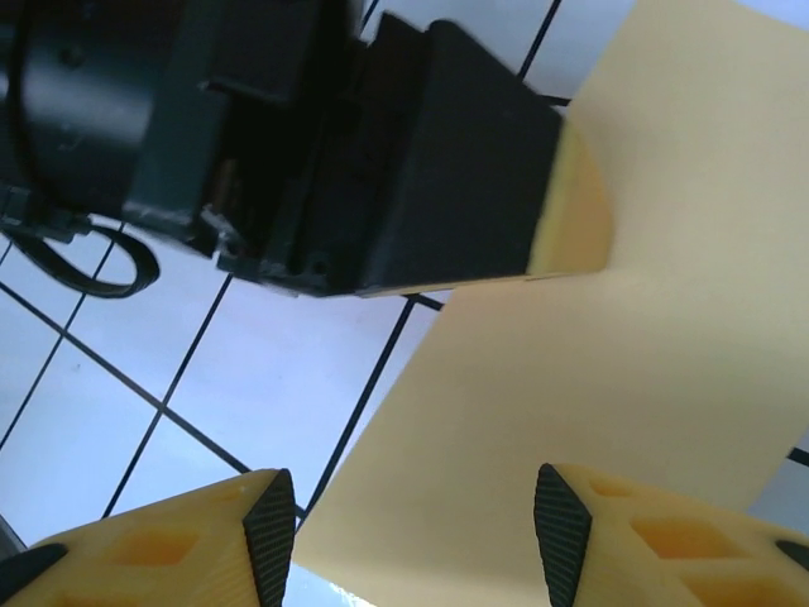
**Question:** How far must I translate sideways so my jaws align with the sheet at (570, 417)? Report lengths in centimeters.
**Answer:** It comes to 4.0 centimetres to the right.

